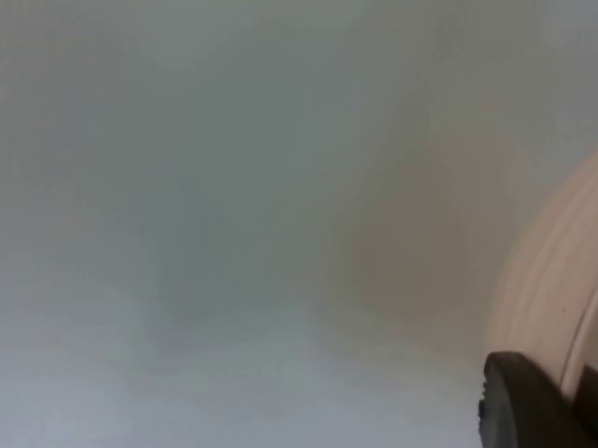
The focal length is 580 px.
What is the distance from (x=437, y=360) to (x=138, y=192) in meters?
0.11

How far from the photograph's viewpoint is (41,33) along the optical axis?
0.374 feet

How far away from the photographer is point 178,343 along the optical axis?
13.8 cm

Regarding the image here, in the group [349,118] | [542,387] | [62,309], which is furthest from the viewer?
[349,118]

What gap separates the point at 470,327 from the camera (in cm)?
18.1

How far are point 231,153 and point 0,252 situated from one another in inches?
2.09

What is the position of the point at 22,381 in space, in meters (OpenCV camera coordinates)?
(-0.058, 0.033, 0.122)

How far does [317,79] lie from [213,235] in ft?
0.16

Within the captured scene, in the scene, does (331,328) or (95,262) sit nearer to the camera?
(95,262)

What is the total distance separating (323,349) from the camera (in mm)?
160

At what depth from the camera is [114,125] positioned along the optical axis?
0.12 metres

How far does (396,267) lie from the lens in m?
0.17

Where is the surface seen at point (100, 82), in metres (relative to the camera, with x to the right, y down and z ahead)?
(-0.041, -0.029, 0.121)

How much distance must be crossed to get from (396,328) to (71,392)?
0.09 m

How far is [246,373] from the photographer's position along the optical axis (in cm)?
14.9

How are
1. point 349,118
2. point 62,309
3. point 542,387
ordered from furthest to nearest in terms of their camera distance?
1. point 349,118
2. point 62,309
3. point 542,387

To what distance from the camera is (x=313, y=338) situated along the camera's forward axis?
158 millimetres

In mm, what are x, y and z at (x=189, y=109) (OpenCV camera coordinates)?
(-25, -26, 131)

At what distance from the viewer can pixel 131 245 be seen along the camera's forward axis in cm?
12.9

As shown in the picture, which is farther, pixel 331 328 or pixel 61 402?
pixel 331 328

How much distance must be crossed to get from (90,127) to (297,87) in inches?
1.98

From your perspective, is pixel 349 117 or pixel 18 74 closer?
pixel 18 74
